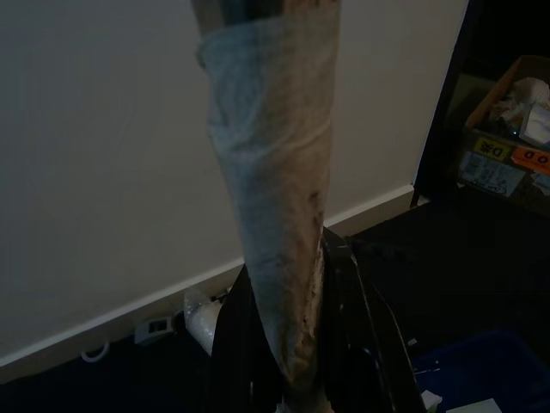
- Give me the depth of the surface at (139, 345). Answer in m. No need to be exact. Tell me briefly.
- I'd estimate 0.73m.
- Looking at this photo, what's the depth of the surface at (155, 330) (m)? No need to be exact. Tell me briefly.
- 0.73m.
- Estimate the distance that separates the surface at (139, 345) and the surface at (98, 305). Answer in m. No need to be exact. Tell me briefly.
- Straight line: 0.13m.
- Please report the distance between the lens and the surface at (44, 341). Answer in m. No need to be exact. Tell me briefly.
- I'd estimate 0.68m.
